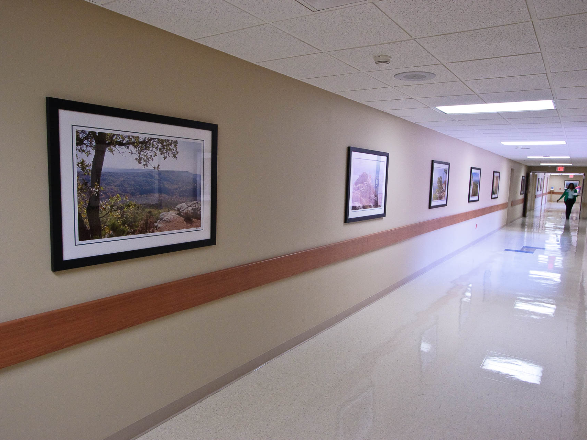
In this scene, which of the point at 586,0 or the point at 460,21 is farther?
the point at 460,21

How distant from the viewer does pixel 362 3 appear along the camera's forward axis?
184 centimetres

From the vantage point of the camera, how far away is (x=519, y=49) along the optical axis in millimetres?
2370

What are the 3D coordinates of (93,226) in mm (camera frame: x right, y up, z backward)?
(-1107, -35, -2151)

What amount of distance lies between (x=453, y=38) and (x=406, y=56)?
41 cm

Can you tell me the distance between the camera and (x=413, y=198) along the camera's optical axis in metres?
6.10

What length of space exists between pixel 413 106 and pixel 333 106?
3.52 feet

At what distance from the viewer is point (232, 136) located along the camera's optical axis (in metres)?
2.95

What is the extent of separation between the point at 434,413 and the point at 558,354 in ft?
6.23

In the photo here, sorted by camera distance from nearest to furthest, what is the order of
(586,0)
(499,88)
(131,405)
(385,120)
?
(586,0), (131,405), (499,88), (385,120)

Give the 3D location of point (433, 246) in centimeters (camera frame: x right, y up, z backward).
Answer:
(264, -51, -716)

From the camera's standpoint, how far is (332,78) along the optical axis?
3349 millimetres

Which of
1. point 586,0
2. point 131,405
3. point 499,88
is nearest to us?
point 586,0

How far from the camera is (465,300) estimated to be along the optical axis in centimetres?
533

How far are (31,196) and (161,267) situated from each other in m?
0.88

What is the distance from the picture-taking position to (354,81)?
3.42 m

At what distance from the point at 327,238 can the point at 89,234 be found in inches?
99.4

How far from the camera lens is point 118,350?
235 cm

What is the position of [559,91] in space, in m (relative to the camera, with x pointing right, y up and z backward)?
(2.36, 1.14, -3.35)

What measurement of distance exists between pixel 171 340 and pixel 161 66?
1807mm

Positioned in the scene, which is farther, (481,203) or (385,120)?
(481,203)

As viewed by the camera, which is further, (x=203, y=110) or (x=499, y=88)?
(x=499, y=88)

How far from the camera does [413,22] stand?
80.8 inches
